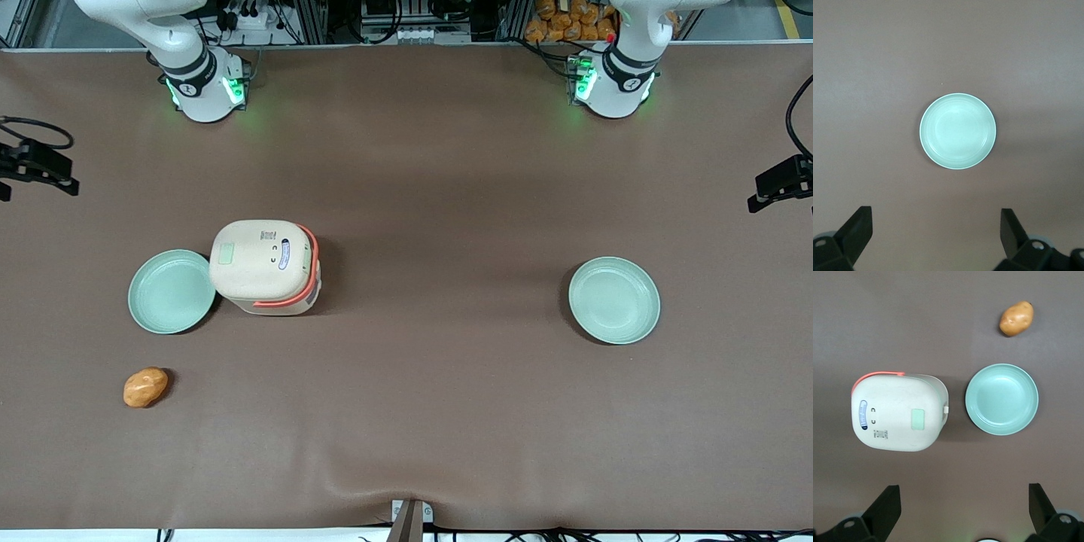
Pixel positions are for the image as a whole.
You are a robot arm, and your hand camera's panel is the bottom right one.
tool tip to the button near <918, 419>: 12.5 in.
